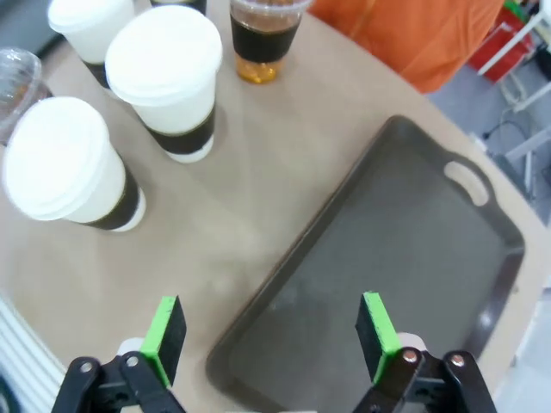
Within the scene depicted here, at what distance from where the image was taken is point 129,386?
0.08 meters

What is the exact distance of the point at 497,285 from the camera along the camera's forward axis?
0.36 m

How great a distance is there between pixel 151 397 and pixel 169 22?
231mm

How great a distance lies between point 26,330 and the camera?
1.296 feet

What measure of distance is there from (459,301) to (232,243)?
0.988 feet

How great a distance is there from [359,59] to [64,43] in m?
0.46

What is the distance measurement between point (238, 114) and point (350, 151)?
0.14 m

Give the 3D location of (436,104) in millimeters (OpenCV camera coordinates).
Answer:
(926, -635, 1553)

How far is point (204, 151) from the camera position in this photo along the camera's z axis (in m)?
0.34

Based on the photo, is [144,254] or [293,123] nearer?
[144,254]

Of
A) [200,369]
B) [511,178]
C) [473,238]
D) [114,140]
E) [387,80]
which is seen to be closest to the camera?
[200,369]

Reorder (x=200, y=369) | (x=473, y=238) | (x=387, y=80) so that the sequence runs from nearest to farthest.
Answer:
1. (x=200, y=369)
2. (x=473, y=238)
3. (x=387, y=80)

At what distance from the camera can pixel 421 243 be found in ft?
1.18

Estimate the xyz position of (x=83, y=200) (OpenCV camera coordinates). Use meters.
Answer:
(-0.127, -0.010, 0.177)

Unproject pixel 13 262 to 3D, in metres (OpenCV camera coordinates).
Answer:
(-0.337, 0.062, 0.293)

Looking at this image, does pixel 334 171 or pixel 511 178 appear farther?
pixel 511 178

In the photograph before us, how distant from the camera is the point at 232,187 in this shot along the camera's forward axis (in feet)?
1.14

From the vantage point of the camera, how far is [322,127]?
37.5 cm

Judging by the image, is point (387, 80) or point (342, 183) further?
point (387, 80)

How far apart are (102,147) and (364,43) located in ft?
1.41

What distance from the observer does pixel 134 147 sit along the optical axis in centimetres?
34.1

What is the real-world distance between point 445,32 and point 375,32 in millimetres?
109

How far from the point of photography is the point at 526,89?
173.8cm
